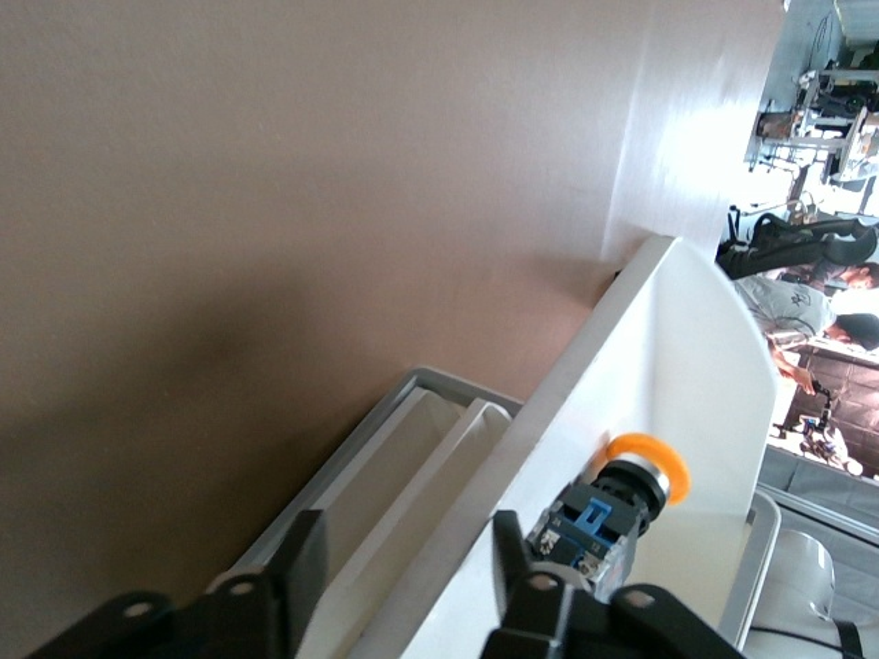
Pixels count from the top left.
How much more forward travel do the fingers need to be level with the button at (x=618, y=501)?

5.2 centimeters

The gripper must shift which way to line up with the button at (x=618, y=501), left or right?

right

